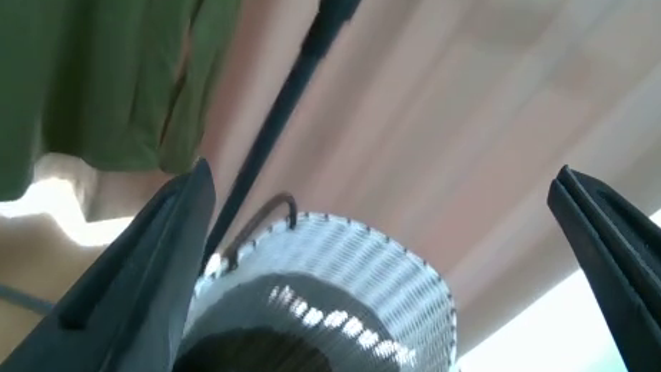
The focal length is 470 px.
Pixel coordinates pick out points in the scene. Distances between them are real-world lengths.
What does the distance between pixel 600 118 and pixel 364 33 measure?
0.430 m

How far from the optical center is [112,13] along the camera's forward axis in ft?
1.560

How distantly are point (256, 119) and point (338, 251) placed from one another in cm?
27.1

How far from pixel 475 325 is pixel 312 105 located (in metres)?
0.677

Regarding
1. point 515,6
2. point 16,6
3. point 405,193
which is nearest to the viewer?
point 16,6

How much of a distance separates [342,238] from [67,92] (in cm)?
43.1

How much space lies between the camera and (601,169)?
2.743 ft

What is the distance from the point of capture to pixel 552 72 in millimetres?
733

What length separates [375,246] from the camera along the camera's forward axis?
76.3cm

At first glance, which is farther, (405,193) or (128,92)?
(405,193)

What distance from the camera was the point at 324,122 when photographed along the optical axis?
2.691ft

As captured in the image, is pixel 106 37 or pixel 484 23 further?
pixel 484 23

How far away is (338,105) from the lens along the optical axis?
0.795 metres

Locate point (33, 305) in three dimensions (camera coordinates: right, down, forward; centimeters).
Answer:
(-47.8, 19.3, 76.2)

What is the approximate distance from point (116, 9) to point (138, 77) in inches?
3.72

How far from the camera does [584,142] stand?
80.6 centimetres

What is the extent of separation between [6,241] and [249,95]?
47.3cm

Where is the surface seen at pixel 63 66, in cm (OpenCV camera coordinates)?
(-27.7, -12.4, 50.0)

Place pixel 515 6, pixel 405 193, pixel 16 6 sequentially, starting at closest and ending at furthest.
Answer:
pixel 16 6 → pixel 515 6 → pixel 405 193

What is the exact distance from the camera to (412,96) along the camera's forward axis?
2.555ft

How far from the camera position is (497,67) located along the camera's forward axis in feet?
2.403

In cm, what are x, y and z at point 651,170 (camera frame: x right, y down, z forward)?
(58.7, -2.8, 81.8)
